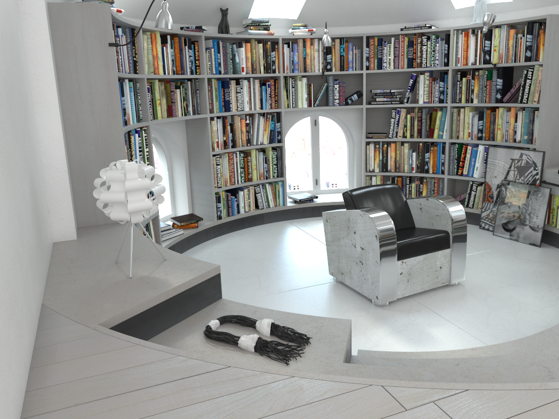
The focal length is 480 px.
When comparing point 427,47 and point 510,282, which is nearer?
point 510,282

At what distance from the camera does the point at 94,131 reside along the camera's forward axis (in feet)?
9.93

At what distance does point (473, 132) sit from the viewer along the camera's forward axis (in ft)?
16.6

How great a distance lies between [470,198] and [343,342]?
3730 millimetres

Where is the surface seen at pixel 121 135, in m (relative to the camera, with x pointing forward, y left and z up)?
(3.09, 1.01, 0.38)

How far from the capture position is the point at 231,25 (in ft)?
17.1

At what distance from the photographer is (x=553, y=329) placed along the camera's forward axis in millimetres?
2659

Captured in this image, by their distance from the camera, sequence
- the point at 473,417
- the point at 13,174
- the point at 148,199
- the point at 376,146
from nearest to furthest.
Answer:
the point at 473,417 < the point at 13,174 < the point at 148,199 < the point at 376,146

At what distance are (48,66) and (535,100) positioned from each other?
405 centimetres

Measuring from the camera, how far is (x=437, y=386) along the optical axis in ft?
4.46

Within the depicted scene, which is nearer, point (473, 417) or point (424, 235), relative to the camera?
point (473, 417)

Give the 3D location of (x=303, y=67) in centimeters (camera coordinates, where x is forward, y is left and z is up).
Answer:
(534, -26, 141)

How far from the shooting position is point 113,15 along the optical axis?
3220mm

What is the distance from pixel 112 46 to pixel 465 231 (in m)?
2.76

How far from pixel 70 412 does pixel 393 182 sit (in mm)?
4752

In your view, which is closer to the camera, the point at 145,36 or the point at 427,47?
the point at 145,36

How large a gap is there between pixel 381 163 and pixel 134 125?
298cm

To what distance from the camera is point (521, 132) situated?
15.4 ft

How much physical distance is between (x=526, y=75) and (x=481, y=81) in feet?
1.52

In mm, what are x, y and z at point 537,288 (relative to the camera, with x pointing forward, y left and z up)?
(3581, -1909, -691)

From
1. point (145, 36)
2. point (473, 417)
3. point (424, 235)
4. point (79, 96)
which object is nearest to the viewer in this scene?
point (473, 417)

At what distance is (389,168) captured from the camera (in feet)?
18.3

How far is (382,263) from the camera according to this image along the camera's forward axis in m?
3.28
